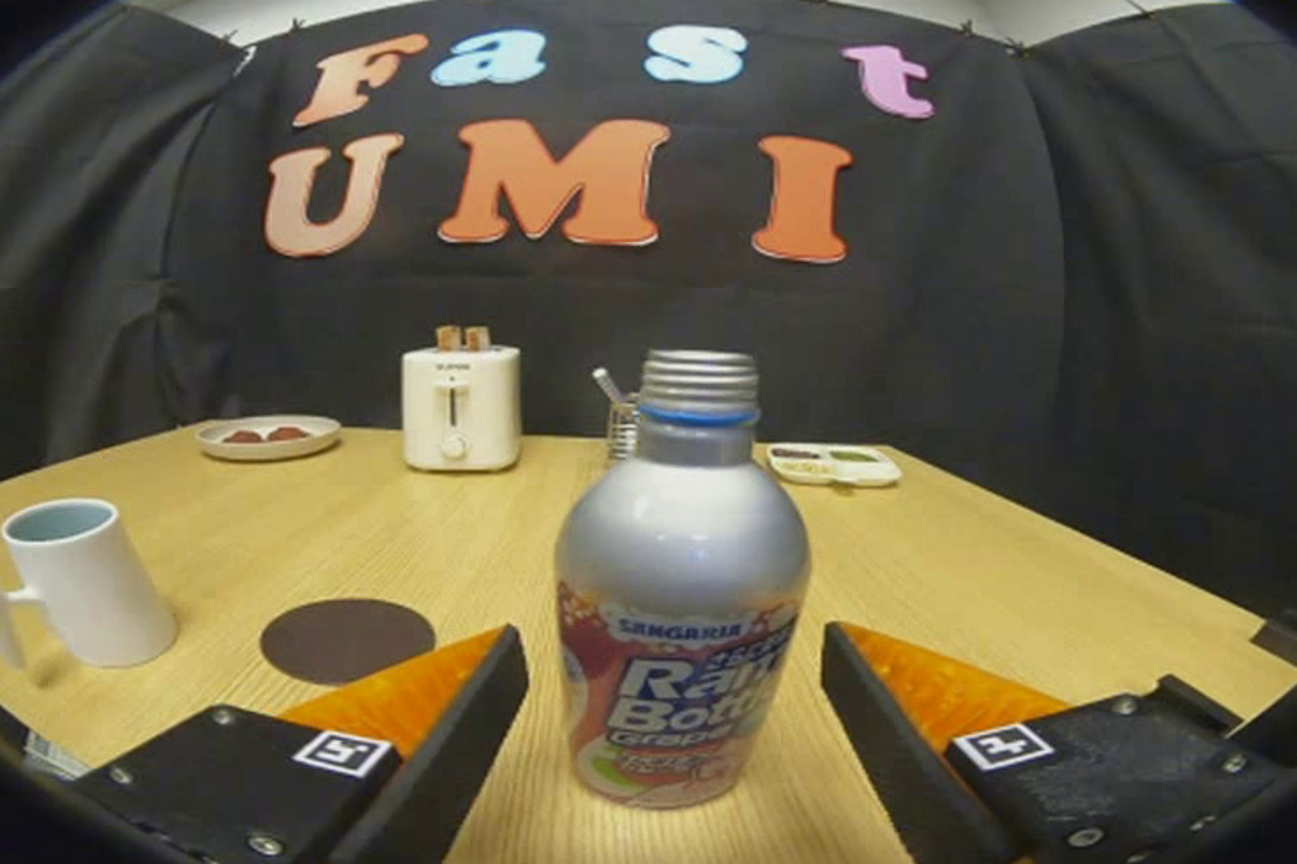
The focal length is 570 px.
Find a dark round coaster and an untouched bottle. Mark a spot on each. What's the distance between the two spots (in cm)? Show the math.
Dark round coaster: pixel (336, 638), depth: about 27.2 cm
Untouched bottle: pixel (682, 553), depth: about 14.2 cm
Offset in the image plane: about 22.0 cm
Depth offset = 27.2 - 14.2 = 13.0 cm
Total distance = sqrt(offset in the image plane^2 + depth offset^2) = sqrt(22.0^2 + 13.0^2) = 25.6 cm
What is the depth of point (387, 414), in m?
1.01
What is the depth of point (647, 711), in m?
0.15
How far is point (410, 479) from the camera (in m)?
0.65
